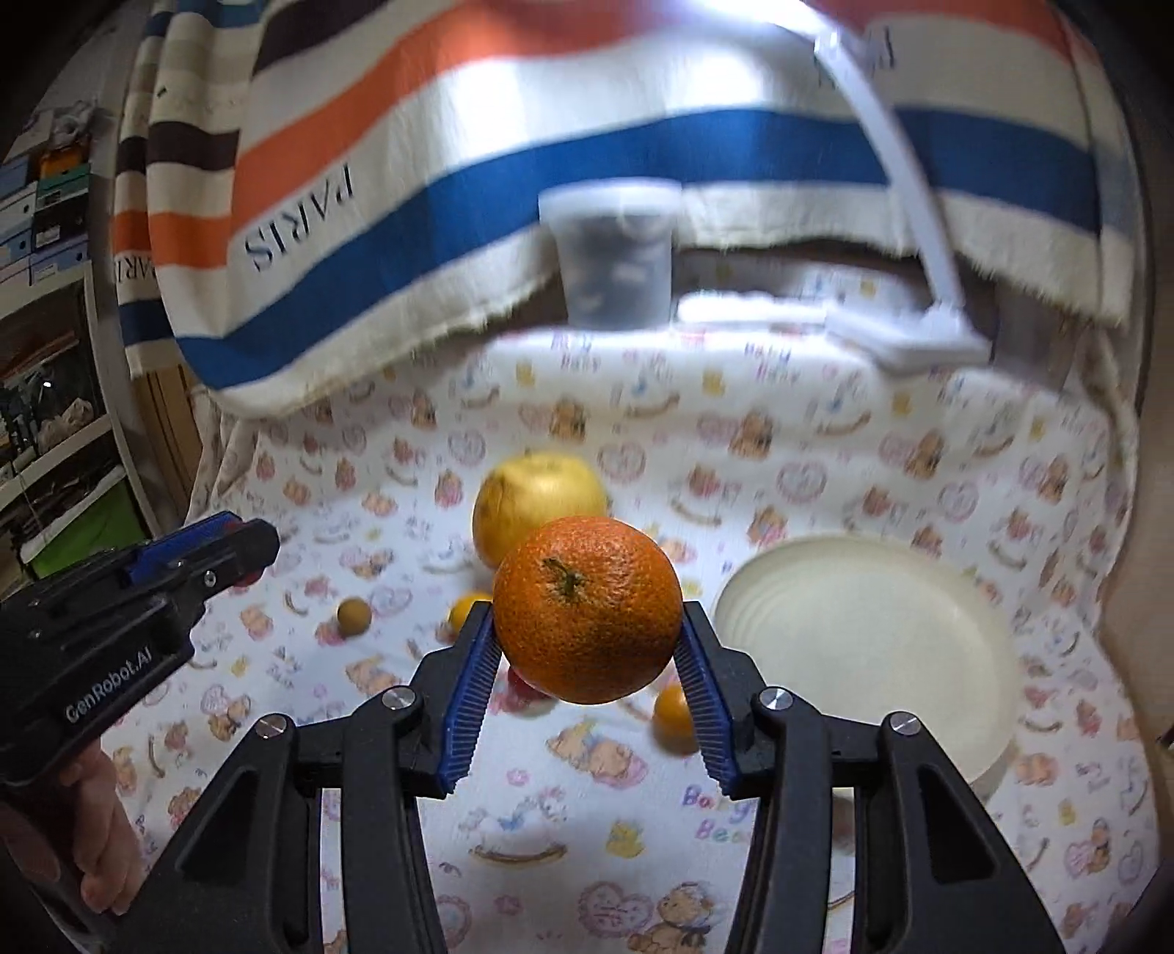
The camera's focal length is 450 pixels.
Planning a pinch grasp on the orange located at (585, 597): how wide is it in cm?
The width across the orange located at (585, 597) works out to 4.5 centimeters.
For the orange located at (585, 597) and the plastic tub located at (613, 227), whose distance to the camera is larger?
Looking at the orange located at (585, 597) and the plastic tub located at (613, 227), the one further back is the plastic tub.
Along the viewing direction, how far away is the plate located at (866, 627) in cm?
The plate located at (866, 627) is at a depth of 22.6 centimeters.
Between the plastic tub located at (613, 227) and the striped blanket located at (332, 173), how far is it in cm?
A string stretched from the striped blanket located at (332, 173) to the plastic tub located at (613, 227) would measure 23.3 centimeters.
